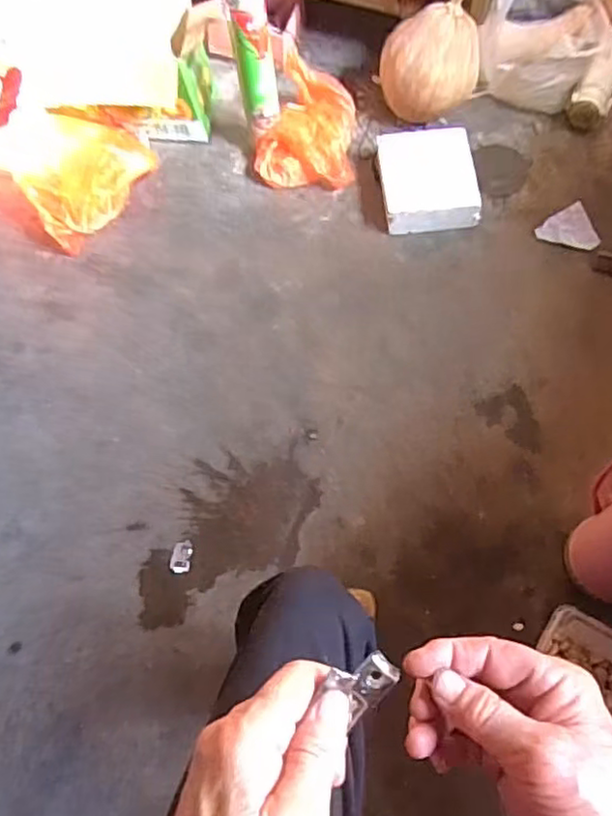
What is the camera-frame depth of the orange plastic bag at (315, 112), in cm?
121.8
